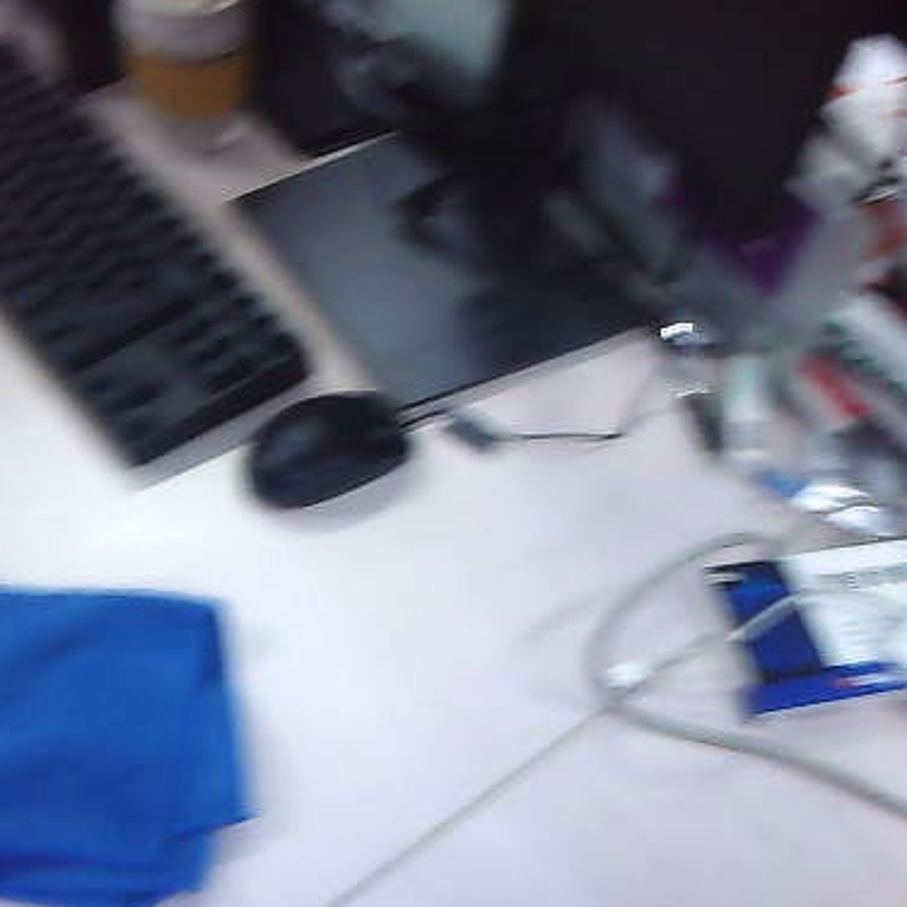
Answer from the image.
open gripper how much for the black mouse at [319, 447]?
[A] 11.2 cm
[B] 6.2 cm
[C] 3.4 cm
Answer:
[B] 6.2 cm
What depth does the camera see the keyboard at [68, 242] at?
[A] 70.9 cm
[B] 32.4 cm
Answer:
[A] 70.9 cm
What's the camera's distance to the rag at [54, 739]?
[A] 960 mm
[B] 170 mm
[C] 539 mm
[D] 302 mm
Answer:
[C] 539 mm
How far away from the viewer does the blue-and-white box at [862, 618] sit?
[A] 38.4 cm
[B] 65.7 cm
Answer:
[B] 65.7 cm
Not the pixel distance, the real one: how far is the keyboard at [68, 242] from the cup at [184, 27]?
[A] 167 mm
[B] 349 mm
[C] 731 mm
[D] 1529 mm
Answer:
[A] 167 mm
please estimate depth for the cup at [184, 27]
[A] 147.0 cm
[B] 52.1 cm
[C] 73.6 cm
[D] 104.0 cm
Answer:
[C] 73.6 cm
